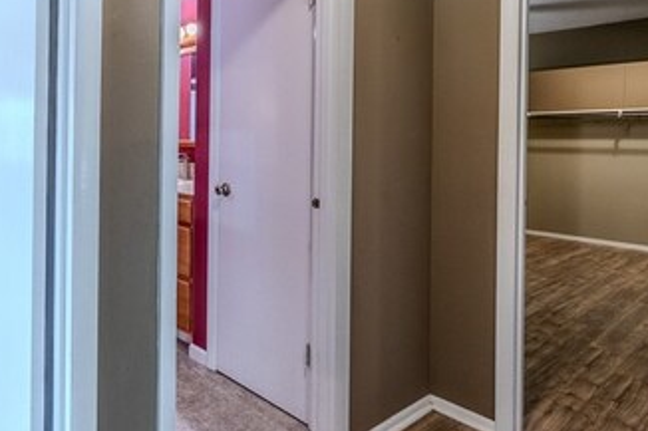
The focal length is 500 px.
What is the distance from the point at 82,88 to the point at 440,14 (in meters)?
1.70

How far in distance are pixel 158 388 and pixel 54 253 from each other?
1.47ft

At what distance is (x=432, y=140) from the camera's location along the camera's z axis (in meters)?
2.35

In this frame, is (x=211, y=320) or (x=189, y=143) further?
(x=189, y=143)

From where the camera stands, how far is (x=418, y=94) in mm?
2232

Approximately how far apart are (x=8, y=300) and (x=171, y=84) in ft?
2.46

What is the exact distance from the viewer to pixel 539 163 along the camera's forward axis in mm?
6981

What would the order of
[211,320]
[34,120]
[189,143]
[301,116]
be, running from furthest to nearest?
[189,143] > [211,320] > [301,116] > [34,120]

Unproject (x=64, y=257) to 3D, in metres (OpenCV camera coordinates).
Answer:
(-0.60, 0.10, 1.09)

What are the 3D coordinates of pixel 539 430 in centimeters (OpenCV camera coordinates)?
(81, 83, 244)

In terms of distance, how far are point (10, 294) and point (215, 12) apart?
1.69 meters

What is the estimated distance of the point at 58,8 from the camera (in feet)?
3.46

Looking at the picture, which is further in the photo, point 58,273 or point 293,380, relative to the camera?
point 293,380

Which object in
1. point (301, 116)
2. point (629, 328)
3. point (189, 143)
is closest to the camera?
point (301, 116)

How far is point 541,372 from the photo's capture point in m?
3.02

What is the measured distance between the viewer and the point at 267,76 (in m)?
2.17

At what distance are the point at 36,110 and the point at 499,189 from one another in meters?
1.75

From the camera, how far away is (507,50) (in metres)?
2.09

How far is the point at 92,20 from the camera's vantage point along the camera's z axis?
3.35ft

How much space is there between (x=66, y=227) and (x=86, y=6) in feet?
1.68

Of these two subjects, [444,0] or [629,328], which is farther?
[629,328]

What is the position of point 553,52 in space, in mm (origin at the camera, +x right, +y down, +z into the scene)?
(2536, -1938, 6315)

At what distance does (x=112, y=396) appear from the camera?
4.01ft
